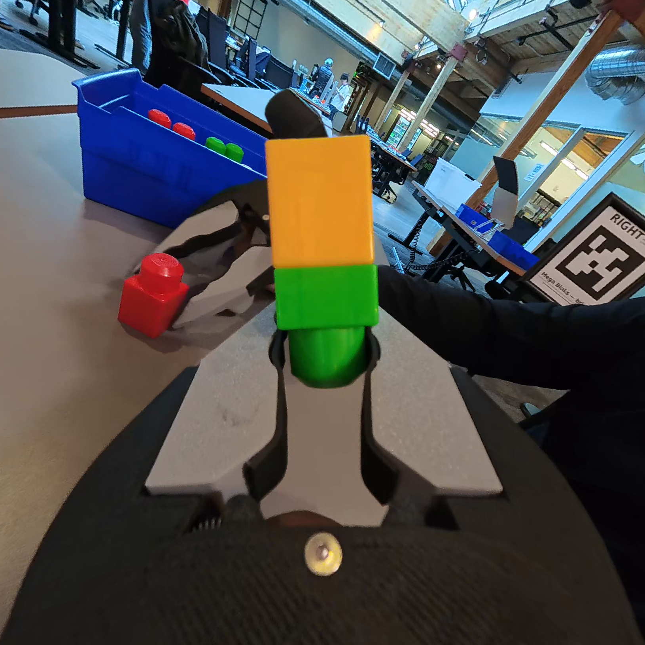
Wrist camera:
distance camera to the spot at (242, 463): 6.6cm
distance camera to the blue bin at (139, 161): 32.0cm
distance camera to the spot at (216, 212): 27.8cm
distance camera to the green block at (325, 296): 10.0cm
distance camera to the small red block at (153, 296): 22.5cm
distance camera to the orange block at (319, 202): 9.8cm
